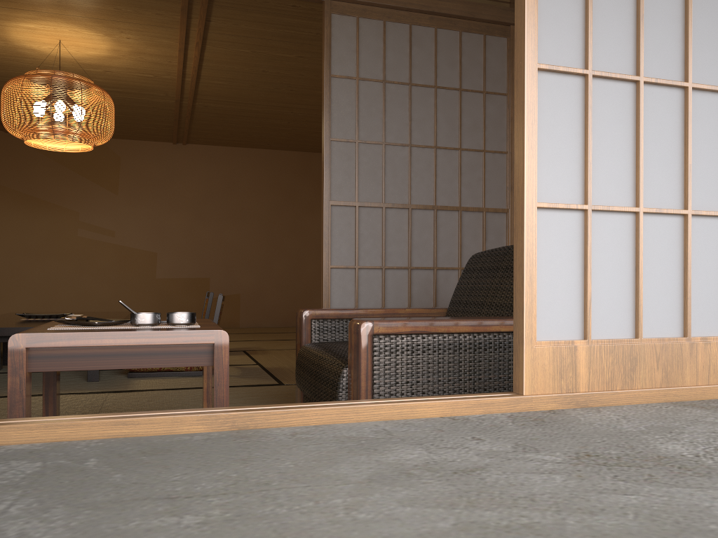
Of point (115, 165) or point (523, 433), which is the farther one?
point (115, 165)

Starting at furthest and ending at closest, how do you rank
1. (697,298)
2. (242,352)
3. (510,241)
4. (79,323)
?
(242,352)
(697,298)
(510,241)
(79,323)

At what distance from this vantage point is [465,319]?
1.78 meters

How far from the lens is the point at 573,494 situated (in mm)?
756

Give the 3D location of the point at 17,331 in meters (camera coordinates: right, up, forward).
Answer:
(-2.03, -0.30, 3.68)

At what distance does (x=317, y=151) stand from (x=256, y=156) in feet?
2.84

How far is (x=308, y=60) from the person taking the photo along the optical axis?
523 centimetres

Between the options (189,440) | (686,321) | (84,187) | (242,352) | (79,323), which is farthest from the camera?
(84,187)

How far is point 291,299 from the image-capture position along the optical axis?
882 centimetres

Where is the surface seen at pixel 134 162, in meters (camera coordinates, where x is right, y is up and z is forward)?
(-2.96, 1.57, 8.19)

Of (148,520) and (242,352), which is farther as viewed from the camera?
(242,352)

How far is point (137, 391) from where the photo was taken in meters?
3.55

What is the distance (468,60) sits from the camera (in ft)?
14.1

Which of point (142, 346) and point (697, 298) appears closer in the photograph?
point (142, 346)

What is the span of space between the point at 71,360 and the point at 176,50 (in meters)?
4.06

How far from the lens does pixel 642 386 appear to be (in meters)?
1.35

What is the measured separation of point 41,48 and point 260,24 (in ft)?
6.24

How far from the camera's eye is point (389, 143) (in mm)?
2956

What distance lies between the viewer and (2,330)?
366cm

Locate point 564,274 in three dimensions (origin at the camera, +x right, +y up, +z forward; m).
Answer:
(1.12, 0.04, 3.40)

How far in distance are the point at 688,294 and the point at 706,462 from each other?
0.60 m

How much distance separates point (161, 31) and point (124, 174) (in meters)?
3.89

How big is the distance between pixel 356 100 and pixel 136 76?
11.6 ft
